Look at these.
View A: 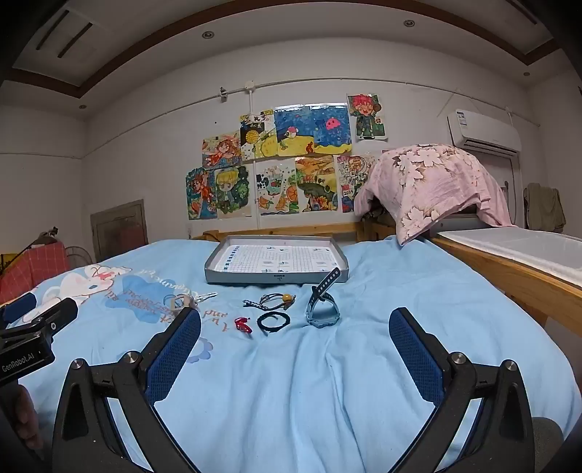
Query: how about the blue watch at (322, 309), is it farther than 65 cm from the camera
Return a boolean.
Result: false
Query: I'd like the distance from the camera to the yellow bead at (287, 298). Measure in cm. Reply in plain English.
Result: Around 41.7 cm.
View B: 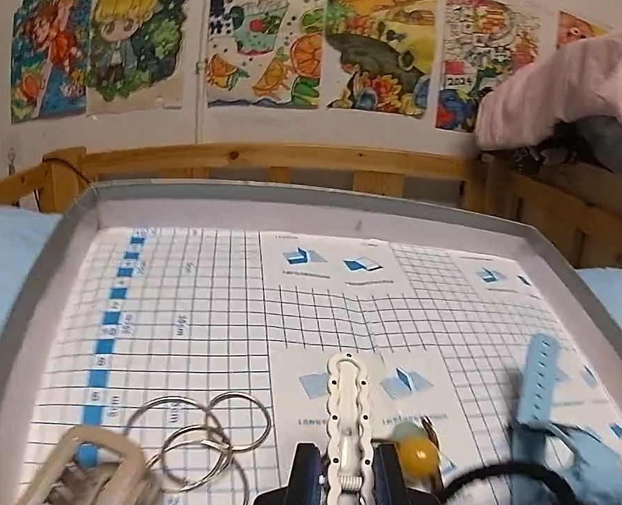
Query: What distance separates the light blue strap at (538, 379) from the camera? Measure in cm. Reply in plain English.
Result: I'd say 19.3 cm.
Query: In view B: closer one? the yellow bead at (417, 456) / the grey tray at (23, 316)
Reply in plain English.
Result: I'd say the yellow bead.
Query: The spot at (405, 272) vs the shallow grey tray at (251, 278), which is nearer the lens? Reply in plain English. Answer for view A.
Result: Pretty sure it's the spot at (405, 272).
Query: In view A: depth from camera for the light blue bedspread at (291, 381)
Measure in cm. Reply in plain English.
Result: It's about 21.3 cm away.
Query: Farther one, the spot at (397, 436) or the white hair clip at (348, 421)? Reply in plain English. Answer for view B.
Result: The farther one is the spot at (397, 436).
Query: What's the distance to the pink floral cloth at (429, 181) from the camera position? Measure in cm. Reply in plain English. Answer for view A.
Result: About 59.9 cm from the camera.
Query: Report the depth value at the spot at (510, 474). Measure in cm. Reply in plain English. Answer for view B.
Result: Approximately 12.1 cm.
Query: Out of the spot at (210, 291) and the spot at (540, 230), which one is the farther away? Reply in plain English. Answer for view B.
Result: My answer is the spot at (540, 230).
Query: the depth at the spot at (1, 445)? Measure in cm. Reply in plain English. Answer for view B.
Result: Roughly 12.9 cm.
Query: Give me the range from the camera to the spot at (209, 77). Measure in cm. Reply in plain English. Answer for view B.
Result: 95.0 cm.
